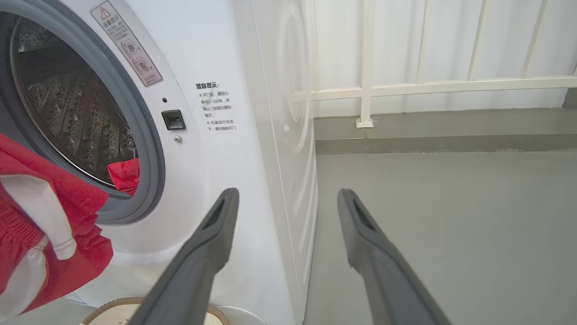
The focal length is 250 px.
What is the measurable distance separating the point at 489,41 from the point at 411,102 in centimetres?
32.0

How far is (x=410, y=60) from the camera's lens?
93.0 cm

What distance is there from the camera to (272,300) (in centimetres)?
37.4

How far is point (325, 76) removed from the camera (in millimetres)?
977

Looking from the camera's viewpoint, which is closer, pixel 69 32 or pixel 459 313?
pixel 69 32

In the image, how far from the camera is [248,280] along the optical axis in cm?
35.8

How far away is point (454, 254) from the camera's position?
1.891ft

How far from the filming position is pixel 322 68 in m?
0.964

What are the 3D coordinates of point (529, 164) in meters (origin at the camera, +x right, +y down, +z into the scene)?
(0.772, 0.006, 0.793)

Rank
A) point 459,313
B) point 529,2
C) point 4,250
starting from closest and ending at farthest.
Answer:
point 4,250, point 459,313, point 529,2

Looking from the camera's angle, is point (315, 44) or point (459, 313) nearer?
point (459, 313)

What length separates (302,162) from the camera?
0.455 metres

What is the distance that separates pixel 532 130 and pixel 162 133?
113.7cm

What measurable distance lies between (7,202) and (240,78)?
0.231 meters

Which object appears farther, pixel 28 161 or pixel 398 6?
pixel 398 6

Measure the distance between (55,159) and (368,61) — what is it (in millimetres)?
914

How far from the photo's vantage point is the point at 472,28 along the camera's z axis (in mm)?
849

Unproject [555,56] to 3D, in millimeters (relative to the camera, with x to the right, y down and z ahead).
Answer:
(964, -380, 863)

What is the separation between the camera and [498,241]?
0.588 metres

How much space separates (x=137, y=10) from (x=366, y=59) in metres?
0.837

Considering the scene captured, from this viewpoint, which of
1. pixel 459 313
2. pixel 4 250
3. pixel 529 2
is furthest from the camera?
pixel 529 2

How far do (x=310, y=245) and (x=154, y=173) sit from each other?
0.373 metres

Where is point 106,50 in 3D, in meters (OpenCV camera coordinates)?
(-0.179, -0.110, 0.229)
